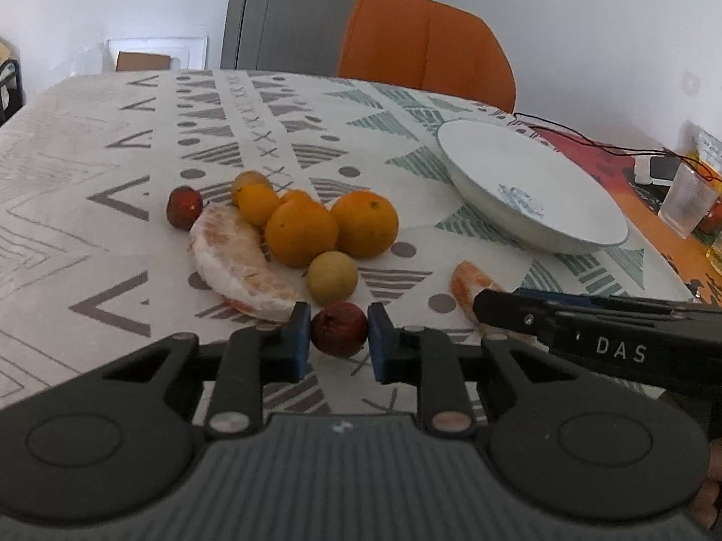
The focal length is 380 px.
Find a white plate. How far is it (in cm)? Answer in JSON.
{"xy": [521, 184], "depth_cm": 36.2}
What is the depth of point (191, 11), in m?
1.34
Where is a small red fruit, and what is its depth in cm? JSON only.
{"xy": [185, 205], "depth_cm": 20.5}
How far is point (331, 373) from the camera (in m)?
0.16
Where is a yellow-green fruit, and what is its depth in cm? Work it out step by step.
Location: (332, 278)
Opposite edges: (307, 283), (357, 270)
Size in the image = sqrt((357 - 307)^2 + (283 - 270)^2) = 52 px
Real size ≈ 2.6 cm
Depth = focal length * real size / size in the image = 380 * 2.6 / 52 = 19.0 cm
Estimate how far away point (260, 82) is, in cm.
44.6
